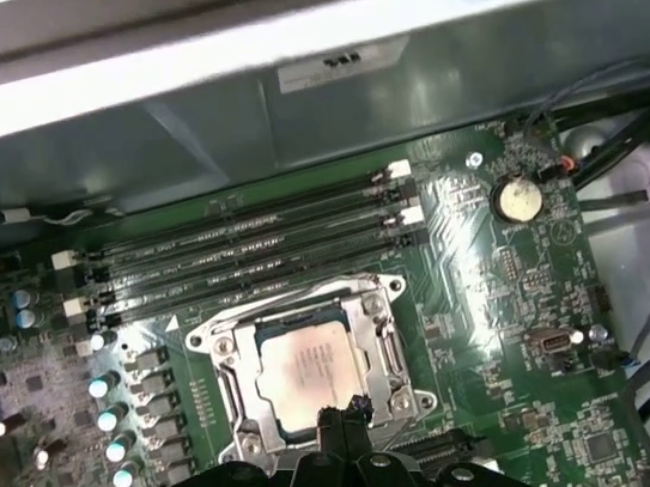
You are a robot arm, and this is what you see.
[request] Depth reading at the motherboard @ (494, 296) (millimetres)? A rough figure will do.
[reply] 226
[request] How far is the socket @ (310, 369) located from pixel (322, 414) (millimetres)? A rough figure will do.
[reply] 63
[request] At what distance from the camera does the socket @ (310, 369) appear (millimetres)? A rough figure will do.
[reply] 211
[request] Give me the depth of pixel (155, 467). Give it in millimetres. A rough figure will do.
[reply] 213
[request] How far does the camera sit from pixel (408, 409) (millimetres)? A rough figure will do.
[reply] 216
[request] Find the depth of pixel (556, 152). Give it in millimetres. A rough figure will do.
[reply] 229
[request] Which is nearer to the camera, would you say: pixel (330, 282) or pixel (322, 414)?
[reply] pixel (322, 414)
